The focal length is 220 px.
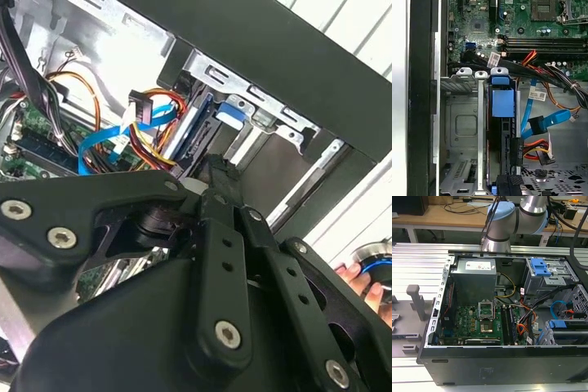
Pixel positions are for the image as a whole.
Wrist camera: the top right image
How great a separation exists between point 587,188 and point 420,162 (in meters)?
0.212

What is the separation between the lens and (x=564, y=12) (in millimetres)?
357

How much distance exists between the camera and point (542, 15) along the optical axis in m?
0.362

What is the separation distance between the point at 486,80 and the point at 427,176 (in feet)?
0.346

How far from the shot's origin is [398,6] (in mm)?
378

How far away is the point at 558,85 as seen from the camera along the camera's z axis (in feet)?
0.990

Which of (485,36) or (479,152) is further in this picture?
(485,36)

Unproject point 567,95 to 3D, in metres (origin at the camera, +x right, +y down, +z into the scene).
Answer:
(0.133, -0.004, 0.368)

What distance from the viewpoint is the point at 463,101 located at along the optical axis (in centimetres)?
36.7

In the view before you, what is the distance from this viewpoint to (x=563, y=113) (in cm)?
23.1

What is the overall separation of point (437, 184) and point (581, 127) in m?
0.271

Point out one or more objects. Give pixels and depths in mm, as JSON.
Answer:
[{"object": "disk", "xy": [502, 102], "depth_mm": 212}, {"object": "cage walls", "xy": [457, 133], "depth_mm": 364}]

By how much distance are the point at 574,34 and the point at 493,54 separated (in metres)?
0.170

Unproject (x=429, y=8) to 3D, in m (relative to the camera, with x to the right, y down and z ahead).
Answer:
(-0.055, -0.081, 0.198)

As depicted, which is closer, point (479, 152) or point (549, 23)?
point (479, 152)

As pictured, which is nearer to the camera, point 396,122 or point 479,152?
point 479,152

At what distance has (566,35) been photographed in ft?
1.185

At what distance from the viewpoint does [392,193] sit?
36.3cm
